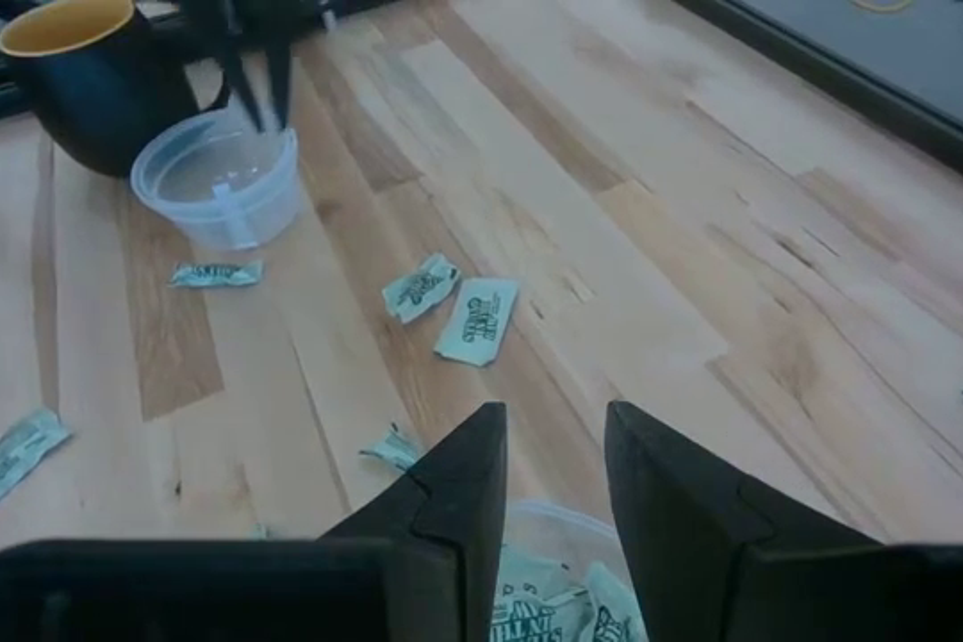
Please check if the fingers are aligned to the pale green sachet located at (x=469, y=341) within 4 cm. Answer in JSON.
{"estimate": false}
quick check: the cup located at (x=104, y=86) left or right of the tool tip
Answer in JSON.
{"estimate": "left"}
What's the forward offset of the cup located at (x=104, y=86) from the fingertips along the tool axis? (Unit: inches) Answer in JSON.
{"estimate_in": 13.0}
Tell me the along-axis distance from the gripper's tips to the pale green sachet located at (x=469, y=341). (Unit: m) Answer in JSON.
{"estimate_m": 0.217}
